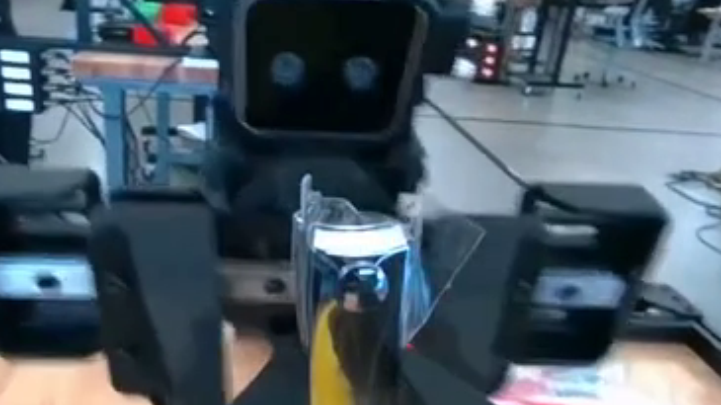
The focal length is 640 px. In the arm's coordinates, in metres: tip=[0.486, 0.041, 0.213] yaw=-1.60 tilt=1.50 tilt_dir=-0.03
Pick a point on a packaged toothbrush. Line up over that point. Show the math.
Packaged toothbrush: pixel (344, 372)
Spot straight below the gripper: (356, 378)
Gap right in the image ~ -0.003 m
Gap up in the image ~ -0.008 m
Image right, in the arm's axes = (cos(yaw), sin(yaw)) = (cos(-1.60), sin(-1.60)) = (-0.029, -1.000)
Image up, in the arm's axes = (-sin(yaw), cos(yaw)) = (1.000, -0.029)
Move = gap right * image right + gap up * image up = -0.003 * (-0.029, -1.000) + (-0.008) * (1.000, -0.029) = (-0.008, 0.003) m
New position = tip + move = (0.486, 0.041) + (-0.008, 0.003) = (0.478, 0.044) m
Length of the move = sqrt((-0.008)**2 + 0.003**2) = 0.009 m
Lined up before moving (within 0.02 m)? 0.009 < 0.02, so yes
